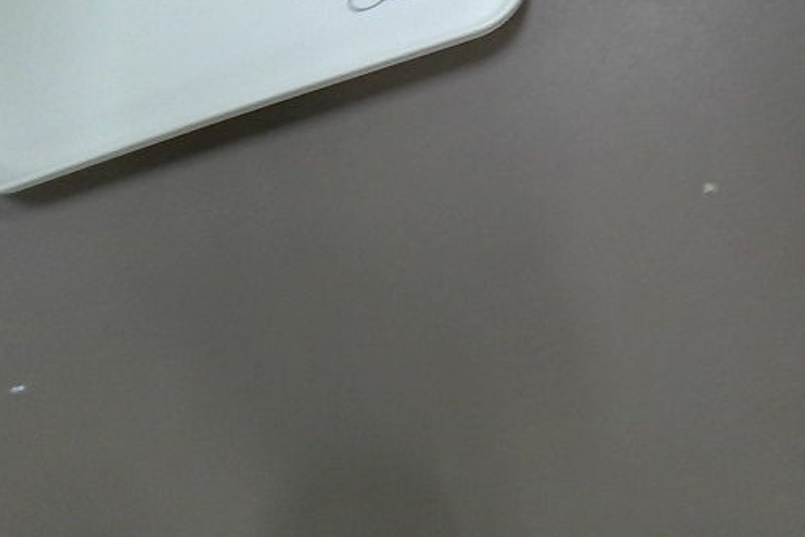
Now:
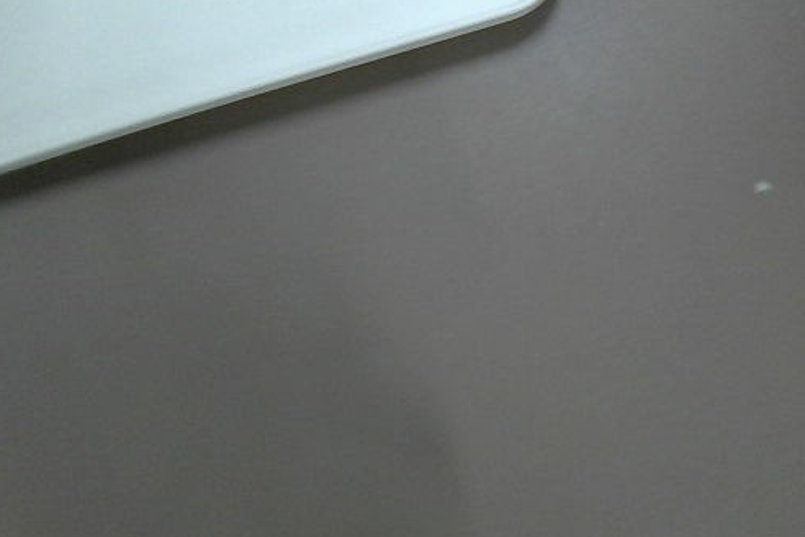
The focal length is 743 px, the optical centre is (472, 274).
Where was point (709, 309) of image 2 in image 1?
[649, 300]
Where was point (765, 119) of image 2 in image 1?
[714, 124]
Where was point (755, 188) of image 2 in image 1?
[704, 189]
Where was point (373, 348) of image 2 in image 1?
[351, 328]
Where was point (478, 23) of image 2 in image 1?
[449, 40]
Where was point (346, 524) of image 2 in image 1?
[323, 476]
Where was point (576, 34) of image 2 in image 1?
[541, 47]
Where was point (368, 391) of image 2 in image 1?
[345, 365]
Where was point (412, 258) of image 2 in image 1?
[386, 250]
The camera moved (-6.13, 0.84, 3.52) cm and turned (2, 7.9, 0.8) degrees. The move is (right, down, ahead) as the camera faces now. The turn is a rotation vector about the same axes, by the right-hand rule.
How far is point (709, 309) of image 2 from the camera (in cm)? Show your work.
Match in image 1: (649, 300)
Lens distortion: small
Without the rotation = (649, 300) rotated by (-2, -7.9, -0.8) degrees = (544, 323)
Disparity in x = 544 − 709 = -165 px
Pixels from centre = 544 − 472 = 72 px
Depth = (focal length × move right − pixels from centre × move ahead) / disparity = (743 × (-6.13) − 72 × 3.52) / (-165) = (-4554.59 − 253.44) / (-165) = -4808.03 / (-165) = 29.1 cm
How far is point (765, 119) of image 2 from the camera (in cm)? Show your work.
Match in image 1: (714, 124)
Lens distortion: small
Without the rotation = (714, 124) rotated by (-2, -7.9, -0.8) degrees = (602, 153)
Disparity in x = 602 − 765 = -163 px
Pixels from centre = 602 − 472 = 130 px
Depth = (focal length × move right − pixels from centre × move ahead) / disparity = (743 × (-6.13) − 130 × 3.52) / (-163) = (-4554.59 − 457.6) / (-163) = -5012.19 / (-163) = 30.7 cm
